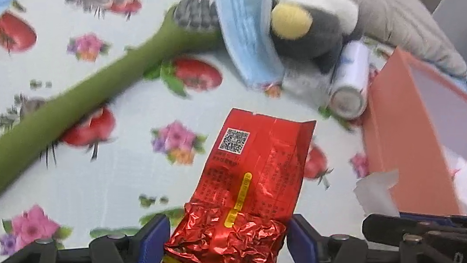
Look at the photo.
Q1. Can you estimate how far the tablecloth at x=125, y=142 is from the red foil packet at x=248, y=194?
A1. 19.3 cm

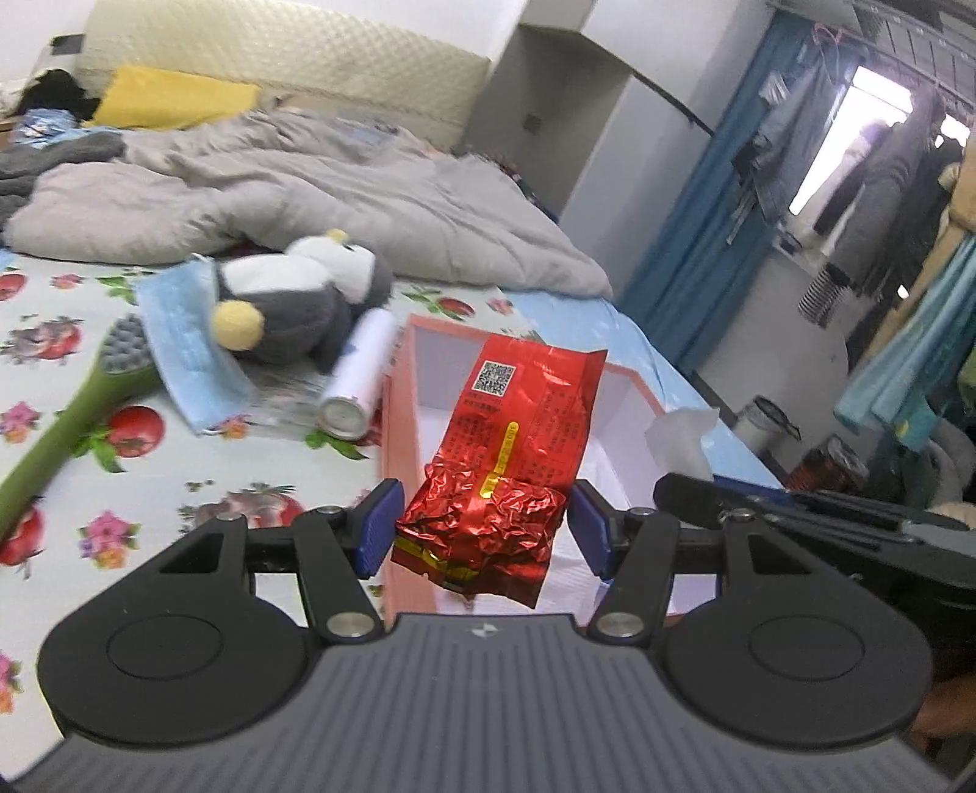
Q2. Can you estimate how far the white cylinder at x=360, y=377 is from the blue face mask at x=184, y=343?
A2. 19.9 cm

